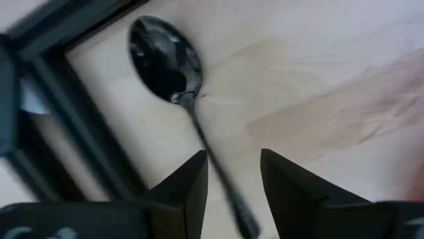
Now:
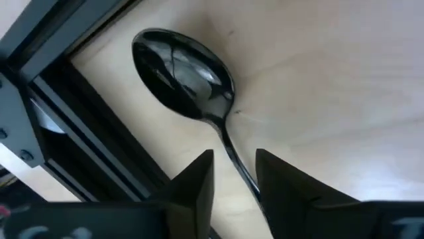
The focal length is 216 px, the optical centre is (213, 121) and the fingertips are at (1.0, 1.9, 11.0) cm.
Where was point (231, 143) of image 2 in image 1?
[200, 125]
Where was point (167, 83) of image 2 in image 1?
[153, 64]
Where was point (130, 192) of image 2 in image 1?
[100, 185]
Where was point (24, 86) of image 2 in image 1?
[19, 66]
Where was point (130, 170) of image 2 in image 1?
[108, 160]
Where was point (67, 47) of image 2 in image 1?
[66, 36]
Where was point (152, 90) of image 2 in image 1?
[139, 71]
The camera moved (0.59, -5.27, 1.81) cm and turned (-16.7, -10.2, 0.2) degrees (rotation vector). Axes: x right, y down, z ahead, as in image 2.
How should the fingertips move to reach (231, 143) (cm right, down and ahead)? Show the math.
Same point in image 1: (200, 125)
Lens distortion: small
Without the rotation = (200, 125) rotated by (16.7, 10.2, -0.2) degrees = (239, 60)
Parallax in y = 60 − 143 = -83 px
Pixels from centre = 60 − 121 = -61 px
Depth = (focal length × move down − pixels from centre × move ahead) ÷ parallax = (216 × (-5.27) − (-61) × 1.81) ÷ (-83) = (-1138.32 − (-110.41)) ÷ (-83) = -1027.91 ÷ (-83) = 12.4 cm
Right of the camera = (x − centre x) × depth ÷ focal length = (231 − 213) × 12.4 ÷ 216 = 1.0 cm
Down from the camera = (y − centre y) × depth ÷ focal length = (143 − 121) × 12.4 ÷ 216 = 1.3 cm
From the fingertips = (right, down, depth) − fingertips = (1.0, 1.3, 12.4) − (1.0, 1.9, 11.0) = (0.0, -0.6, 1.4) cm
If I closed now, would that point be between the fingertips? no
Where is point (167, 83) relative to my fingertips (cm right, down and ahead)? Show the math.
Same point in image 1: (153, 64)
Lens distortion: small
Without the rotation = (153, 64) rotated by (16.7, 10.2, -0.2) degrees = (188, -8)
Parallax in y = -8 − 83 = -91 px
Pixels from centre = -8 − 121 = -129 px
Depth = (focal length × move down − pixels from centre × move ahead) ÷ parallax = (216 × (-5.27) − (-129) × 1.81) ÷ (-91) = (-1138.32 − (-233.49)) ÷ (-91) = -904.83 ÷ (-91) = 9.9 cm
Right of the camera = (x − centre x) × depth ÷ focal length = (167 − 213) × 9.9 ÷ 216 = -2.1 cm
Down from the camera = (y − centre y) × depth ÷ focal length = (83 − 121) × 9.9 ÷ 216 = -1.7 cm
From the fingertips = (right, down, depth) − fingertips = (-2.1, -1.7, 9.9) − (1.0, 1.9, 11.0) = (-3.1, -3.6, -1.1) cm
If I closed now, would that point be between the fingertips? no
